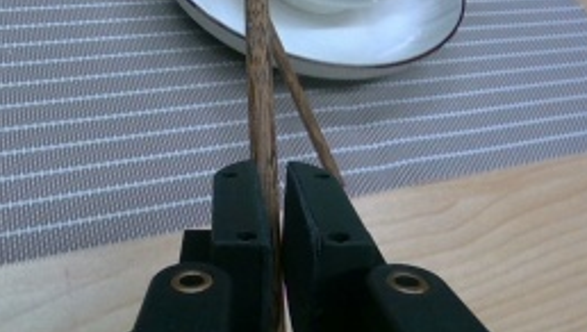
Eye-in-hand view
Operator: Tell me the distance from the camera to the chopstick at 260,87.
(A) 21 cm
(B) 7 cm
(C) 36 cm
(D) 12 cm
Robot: (D)
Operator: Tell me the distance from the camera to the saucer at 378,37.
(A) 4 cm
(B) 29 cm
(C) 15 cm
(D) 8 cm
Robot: (B)
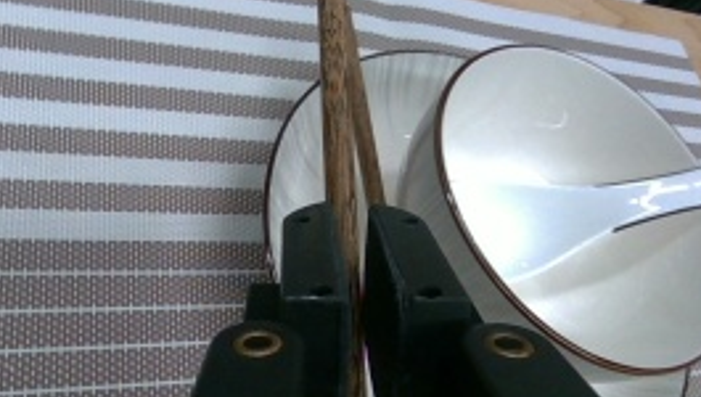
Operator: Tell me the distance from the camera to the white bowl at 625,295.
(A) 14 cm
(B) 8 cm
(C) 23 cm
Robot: (C)
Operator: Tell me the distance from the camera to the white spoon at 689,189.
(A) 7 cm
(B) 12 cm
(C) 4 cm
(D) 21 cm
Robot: (D)
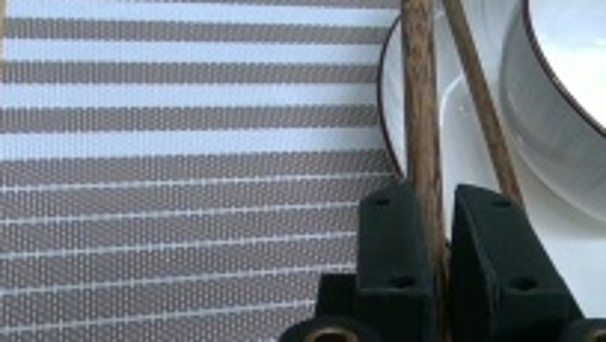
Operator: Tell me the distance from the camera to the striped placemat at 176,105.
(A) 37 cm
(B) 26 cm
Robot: (B)
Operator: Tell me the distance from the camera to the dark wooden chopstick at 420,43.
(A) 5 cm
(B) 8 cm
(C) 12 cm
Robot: (C)
